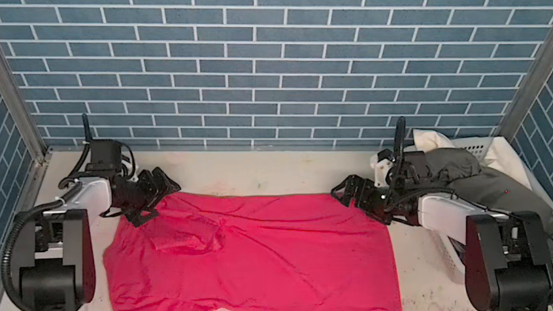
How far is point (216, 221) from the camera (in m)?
1.069
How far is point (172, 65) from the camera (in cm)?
107.6
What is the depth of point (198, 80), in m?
1.107
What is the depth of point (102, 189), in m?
0.805
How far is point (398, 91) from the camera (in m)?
1.141
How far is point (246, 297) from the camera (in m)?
0.960
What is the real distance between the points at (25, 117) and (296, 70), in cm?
66.0
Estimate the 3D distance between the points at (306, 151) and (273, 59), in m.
0.263
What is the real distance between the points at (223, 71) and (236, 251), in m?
0.405
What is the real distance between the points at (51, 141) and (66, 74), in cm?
22.7
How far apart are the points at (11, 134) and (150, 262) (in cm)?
48.0
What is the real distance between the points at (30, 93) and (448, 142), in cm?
97.5
